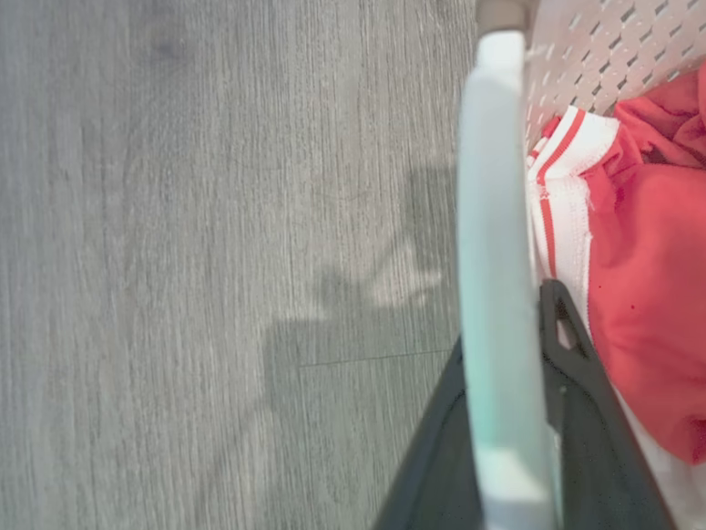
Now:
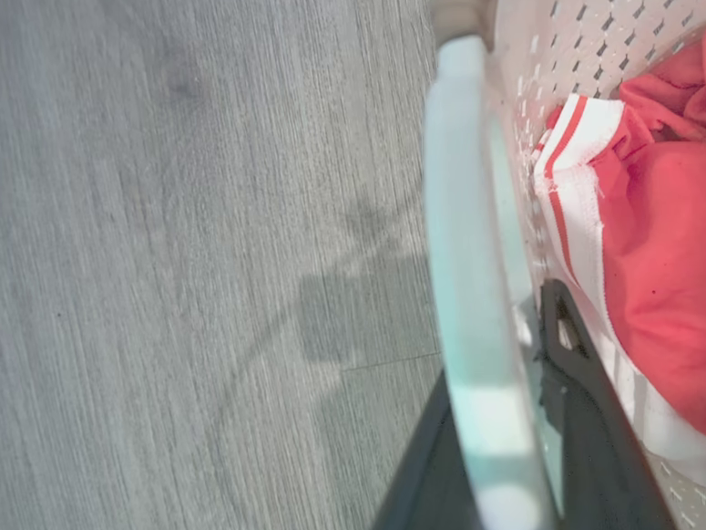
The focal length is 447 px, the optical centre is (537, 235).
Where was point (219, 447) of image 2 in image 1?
[149, 443]
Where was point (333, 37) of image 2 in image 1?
[333, 14]
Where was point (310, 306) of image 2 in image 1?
[272, 291]
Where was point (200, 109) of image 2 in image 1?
[182, 71]
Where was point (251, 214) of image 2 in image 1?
[221, 186]
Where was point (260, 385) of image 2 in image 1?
[204, 375]
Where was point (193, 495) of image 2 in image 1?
[111, 497]
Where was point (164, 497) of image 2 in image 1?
[77, 497]
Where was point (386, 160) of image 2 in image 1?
[374, 142]
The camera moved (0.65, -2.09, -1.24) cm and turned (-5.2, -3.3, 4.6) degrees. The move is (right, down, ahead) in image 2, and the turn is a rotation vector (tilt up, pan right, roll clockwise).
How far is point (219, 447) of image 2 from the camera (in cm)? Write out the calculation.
Same point in image 1: (149, 443)
Lens distortion: too large to triangulate
Depth by eye ~ 23.4 cm
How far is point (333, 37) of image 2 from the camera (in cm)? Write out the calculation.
Same point in image 1: (333, 14)
Lens distortion: small
With the camera's turn undone = (333, 14) rotated by (5.2, 3.3, -4.6) degrees = (335, -15)
Shift in y = -15 - 37 = -52 px
Pixels from centre = -15 - 235 = -250 px
Depth = (focal length * move down - pixels from centre * move ahead) / shift = (447 * (-2.09) - (-250) * (-1.24)) / (-52) = (-934.23 - 310) / (-52) = -1244.23 / (-52) = 23.9 cm
